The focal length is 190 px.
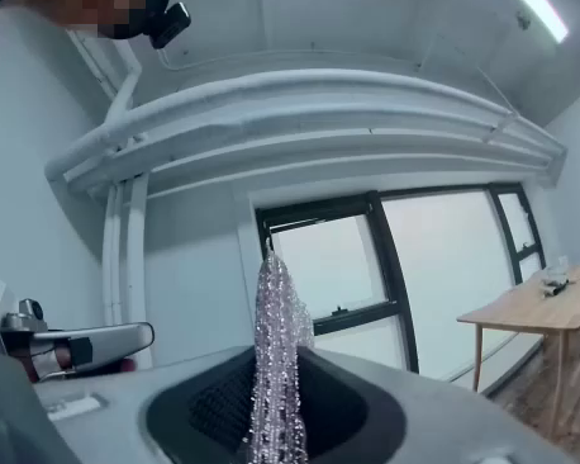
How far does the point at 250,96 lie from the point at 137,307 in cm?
110.6

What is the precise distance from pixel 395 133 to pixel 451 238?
1.07 m

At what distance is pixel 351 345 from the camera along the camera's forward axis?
3.927 feet

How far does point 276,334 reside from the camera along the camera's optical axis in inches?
3.44

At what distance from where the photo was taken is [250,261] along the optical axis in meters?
1.01

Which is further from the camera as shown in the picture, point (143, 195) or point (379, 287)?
point (379, 287)

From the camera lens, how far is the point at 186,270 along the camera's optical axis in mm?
990

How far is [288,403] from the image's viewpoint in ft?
0.23

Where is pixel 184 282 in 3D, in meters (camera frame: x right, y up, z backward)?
(-0.601, -0.277, -0.969)

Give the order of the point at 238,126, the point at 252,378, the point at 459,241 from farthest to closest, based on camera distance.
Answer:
the point at 459,241 > the point at 238,126 > the point at 252,378

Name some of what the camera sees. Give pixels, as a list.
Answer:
- silvery mesh scrubbing cloth [276, 388]

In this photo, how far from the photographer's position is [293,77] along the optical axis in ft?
2.40

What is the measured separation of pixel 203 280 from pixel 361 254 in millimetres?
1129

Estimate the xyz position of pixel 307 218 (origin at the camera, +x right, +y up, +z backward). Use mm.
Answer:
(127, 99, -1409)

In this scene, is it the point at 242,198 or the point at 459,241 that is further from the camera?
the point at 459,241

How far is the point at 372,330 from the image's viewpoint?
123.0 centimetres

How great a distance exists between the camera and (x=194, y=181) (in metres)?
1.16

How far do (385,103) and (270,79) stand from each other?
690mm
